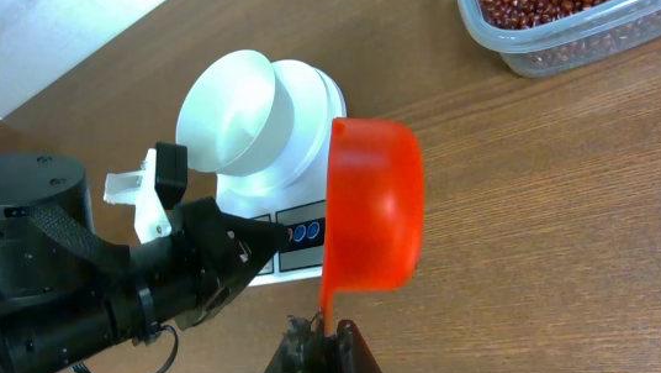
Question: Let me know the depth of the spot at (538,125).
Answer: 298 mm

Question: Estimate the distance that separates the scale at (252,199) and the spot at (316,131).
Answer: 94 mm

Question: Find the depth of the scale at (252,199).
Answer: 391 mm

